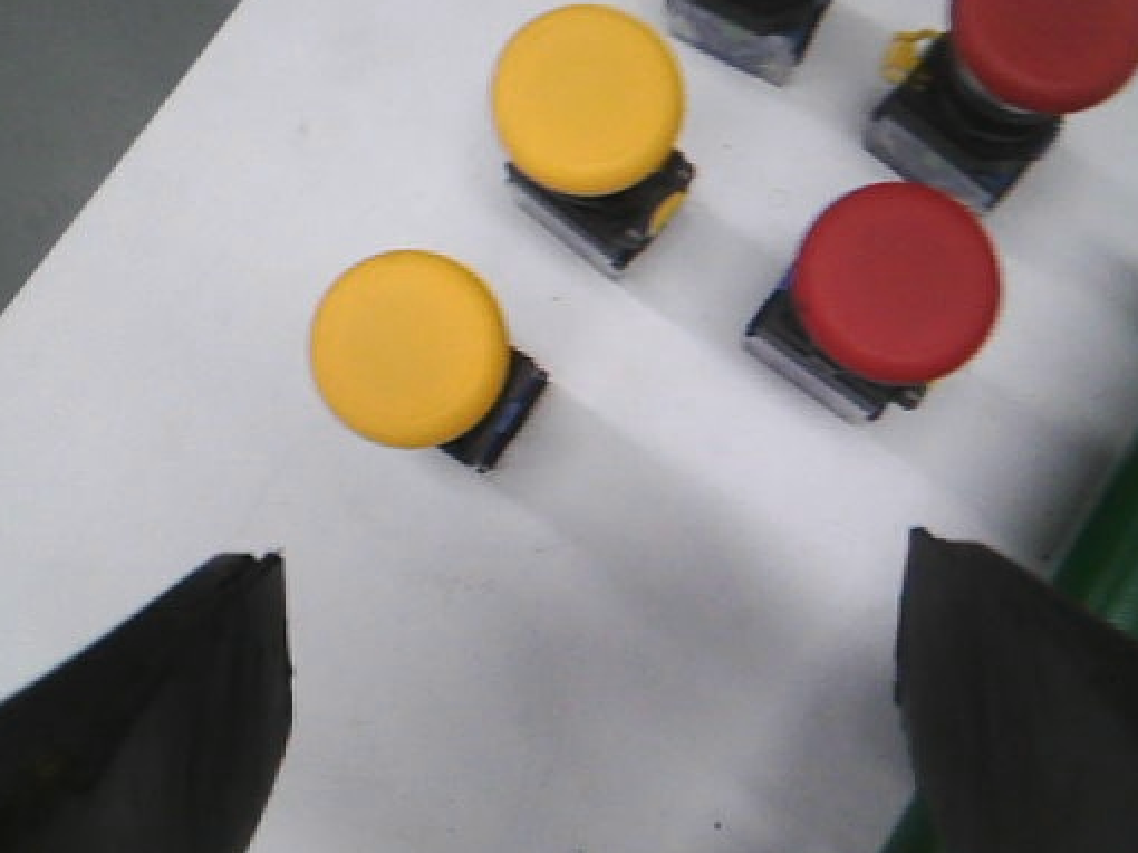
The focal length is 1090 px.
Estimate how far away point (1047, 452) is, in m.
0.270
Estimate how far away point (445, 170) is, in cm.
28.7
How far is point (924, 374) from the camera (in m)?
0.202
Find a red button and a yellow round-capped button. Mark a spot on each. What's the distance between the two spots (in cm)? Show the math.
Red button: pixel (893, 275), depth: about 20.3 cm
Yellow round-capped button: pixel (407, 327), depth: about 20.4 cm
Gap in the image plane: about 9.1 cm
Depth gap = 20.4 - 20.3 = 0.1 cm
Distance = sqrt(gap in the image plane^2 + depth gap^2) = sqrt(9.1^2 + 0.1^2) = 9.1 cm
